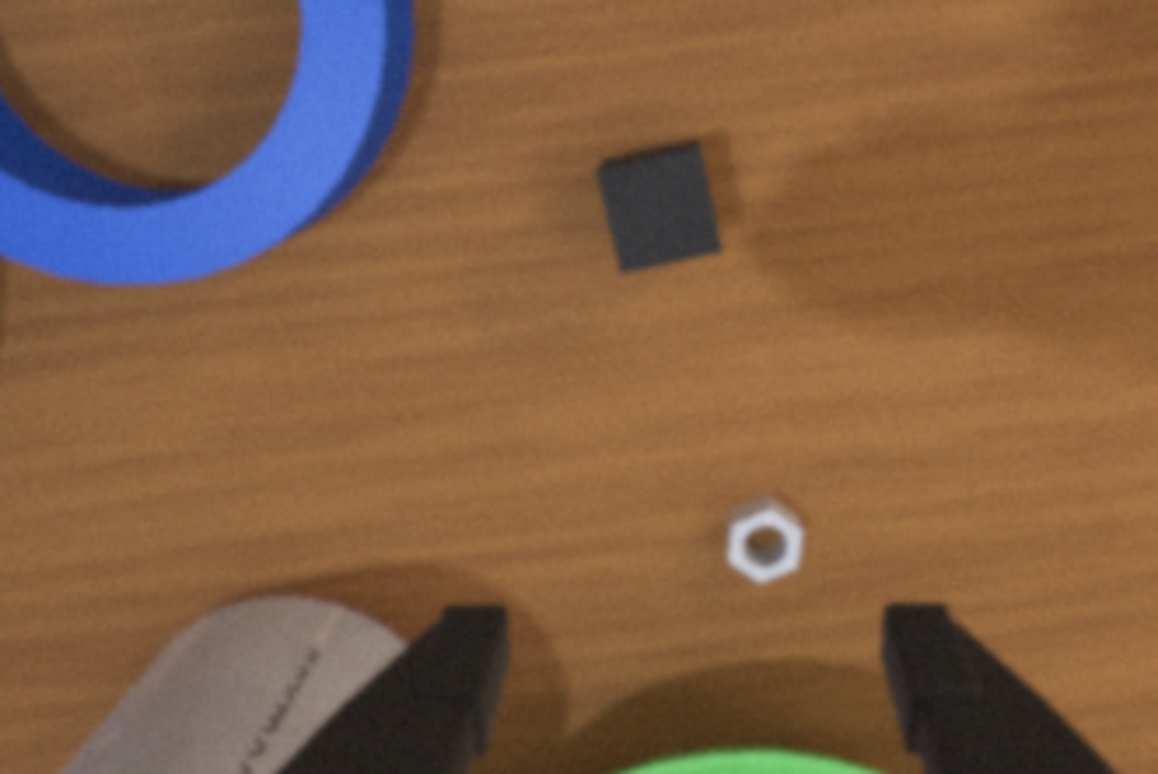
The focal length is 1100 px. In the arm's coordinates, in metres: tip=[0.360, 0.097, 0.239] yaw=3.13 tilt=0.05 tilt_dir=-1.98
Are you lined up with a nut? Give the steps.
Nut: pixel (764, 558)
Going straight down, the gripper lands at: (683, 307)
Gap right in the image ≈ 0.019 m
Gap up in the image ≈ -0.060 m
Image right, in the arm's axes = (cos(yaw), sin(yaw)) = (cos(3.13), sin(3.13)) = (-1.000, 0.012)
Image up, in the arm's axes = (-sin(yaw), cos(yaw)) = (-0.012, -1.000)
Move = gap right × image right + gap up × image up = 0.019 × (-1.000, 0.012) + (-0.060) × (-0.012, -1.000) = (-0.018, 0.060) m
New position = tip + move = (0.360, 0.097) + (-0.018, 0.060) = (0.342, 0.157) m
Distance to move = √((-0.018)² + 0.060²) = 0.063 m
Lined up (within 0.02 m)? 0.063 ≥ 0.02, so no
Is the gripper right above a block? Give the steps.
Block: pixel (659, 208)
Going straight down, the gripper lands at: (683, 307)
Gap right in the image ≈ -0.004 m
Gap up in the image ≈ 0.025 m
Image right, in the arm's axes = (cos(yaw), sin(yaw)) = (cos(3.13), sin(3.13)) = (-1.000, 0.012)
Image up, in the arm's axes = (-sin(yaw), cos(yaw)) = (-0.012, -1.000)
Move = gap right × image right + gap up × image up = -0.004 × (-1.000, 0.012) + 0.025 × (-0.012, -1.000) = (0.004, -0.025) m
New position = tip + move = (0.360, 0.097) + (0.004, -0.025) = (0.364, 0.072) m
Distance to move = √(0.004² + (-0.025)²) = 0.025 m
Lined up (within 0.02 m)? 0.025 ≥ 0.02, so no
